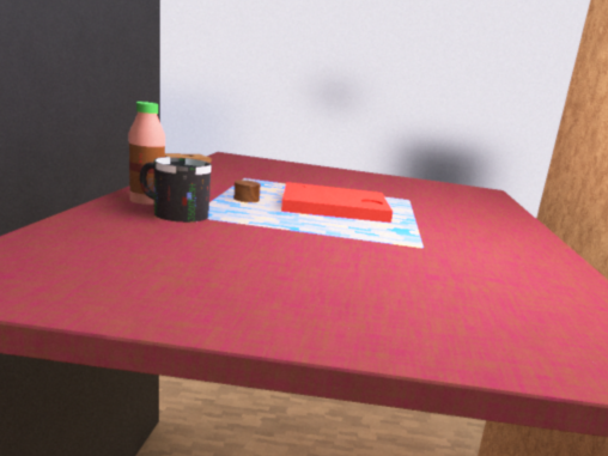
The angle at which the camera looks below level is 15 degrees.
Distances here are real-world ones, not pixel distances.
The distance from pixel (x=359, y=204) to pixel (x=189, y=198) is 29 cm.
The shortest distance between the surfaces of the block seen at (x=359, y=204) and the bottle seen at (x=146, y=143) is 18 cm.
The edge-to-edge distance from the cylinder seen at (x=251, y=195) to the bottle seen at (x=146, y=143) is 12 cm.
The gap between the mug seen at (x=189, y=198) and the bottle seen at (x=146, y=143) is 1 cm.
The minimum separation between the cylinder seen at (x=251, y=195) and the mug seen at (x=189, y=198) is 10 cm.
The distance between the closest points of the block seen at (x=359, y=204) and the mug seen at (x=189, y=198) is 13 cm.
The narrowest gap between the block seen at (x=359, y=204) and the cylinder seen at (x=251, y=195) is 4 cm.
